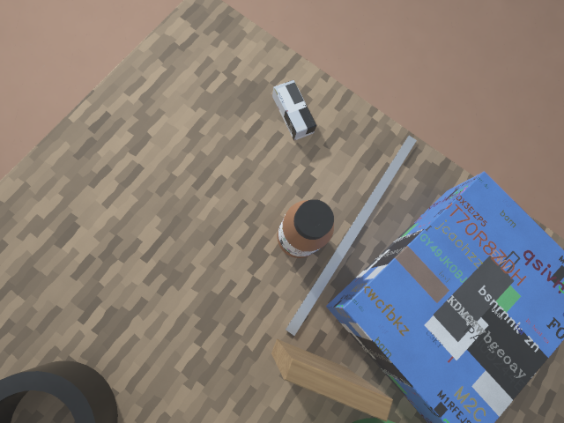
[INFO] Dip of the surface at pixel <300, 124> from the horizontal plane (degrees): 0 degrees
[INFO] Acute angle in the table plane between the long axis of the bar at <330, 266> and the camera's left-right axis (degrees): 56 degrees
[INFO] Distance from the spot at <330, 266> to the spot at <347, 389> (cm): 14 cm
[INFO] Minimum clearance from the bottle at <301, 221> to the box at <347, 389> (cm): 8 cm
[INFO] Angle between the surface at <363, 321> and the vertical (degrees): 89 degrees
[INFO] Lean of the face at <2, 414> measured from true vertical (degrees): 0 degrees
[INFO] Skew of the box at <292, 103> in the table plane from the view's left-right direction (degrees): 66 degrees
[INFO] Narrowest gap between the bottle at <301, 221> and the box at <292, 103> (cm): 8 cm
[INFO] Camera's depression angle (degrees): 76 degrees
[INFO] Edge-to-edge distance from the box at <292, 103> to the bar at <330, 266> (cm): 9 cm
